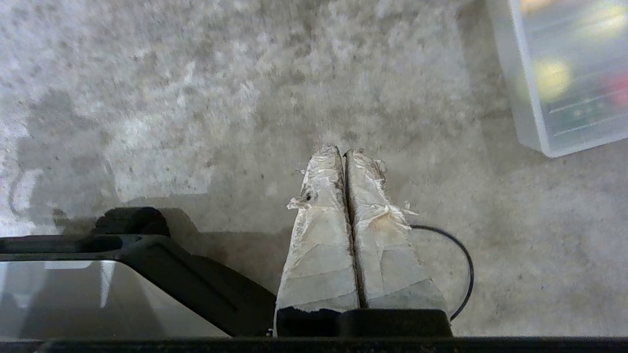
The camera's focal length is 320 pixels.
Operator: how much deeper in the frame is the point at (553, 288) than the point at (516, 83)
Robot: Roughly 0.084 m.
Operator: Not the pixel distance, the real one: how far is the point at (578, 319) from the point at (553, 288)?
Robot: That's roughly 0.074 m.
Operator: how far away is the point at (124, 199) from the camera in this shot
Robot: 0.560 m from the camera.
